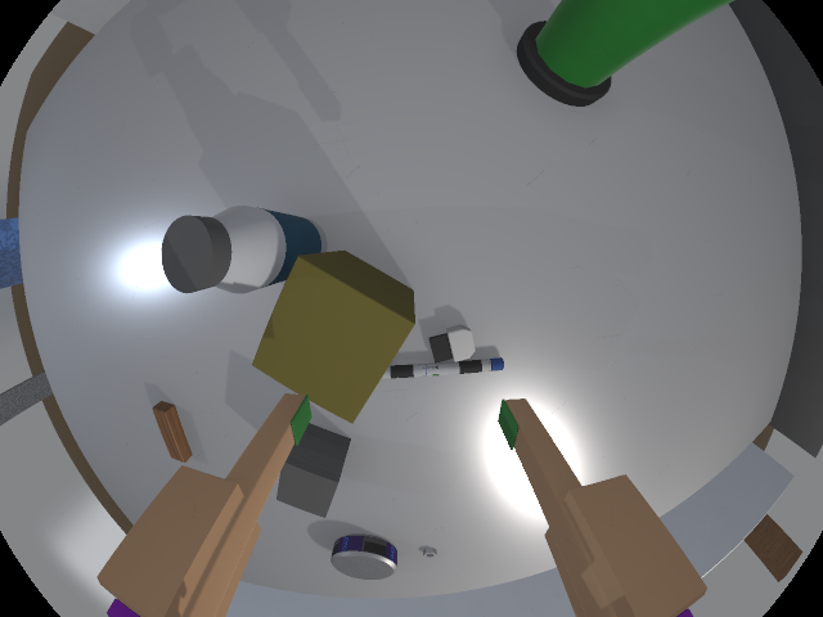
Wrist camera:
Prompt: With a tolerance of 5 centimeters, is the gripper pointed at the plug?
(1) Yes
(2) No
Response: (1)

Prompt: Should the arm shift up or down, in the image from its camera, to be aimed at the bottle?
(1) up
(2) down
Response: (1)

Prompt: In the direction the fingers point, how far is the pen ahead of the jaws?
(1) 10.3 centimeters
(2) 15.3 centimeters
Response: (1)

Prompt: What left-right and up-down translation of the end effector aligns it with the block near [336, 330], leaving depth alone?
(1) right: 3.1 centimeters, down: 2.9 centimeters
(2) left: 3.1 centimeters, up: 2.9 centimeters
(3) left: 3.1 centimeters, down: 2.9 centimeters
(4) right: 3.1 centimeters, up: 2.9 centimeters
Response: (2)

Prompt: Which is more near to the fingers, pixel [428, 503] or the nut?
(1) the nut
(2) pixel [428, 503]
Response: (2)

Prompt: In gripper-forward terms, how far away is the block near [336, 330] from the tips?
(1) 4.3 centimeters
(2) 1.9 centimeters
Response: (2)

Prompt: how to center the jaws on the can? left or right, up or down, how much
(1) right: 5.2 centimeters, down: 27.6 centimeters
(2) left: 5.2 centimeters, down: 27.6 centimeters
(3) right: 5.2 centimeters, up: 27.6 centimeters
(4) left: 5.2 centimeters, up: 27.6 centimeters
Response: (2)

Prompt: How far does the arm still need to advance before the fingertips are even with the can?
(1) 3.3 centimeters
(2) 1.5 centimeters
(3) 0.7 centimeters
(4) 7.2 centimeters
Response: (4)

